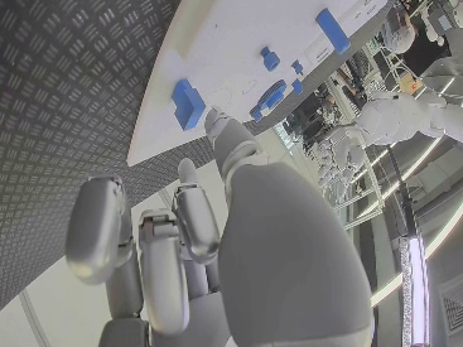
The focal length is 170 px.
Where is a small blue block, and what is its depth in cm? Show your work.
Position in the image: (187, 102)
Opposite edges: (176, 109), (200, 97)
Apparent span = √((200 - 176)² + (109 - 97)²) = 27 px
True span ≈ 1.9 cm
Distance from the camera = focal length · true span / apparent span = 170 · 1.9 / 27 = 12.0 cm
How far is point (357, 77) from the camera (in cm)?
68.2
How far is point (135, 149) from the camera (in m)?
0.14
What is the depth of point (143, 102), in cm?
10.8
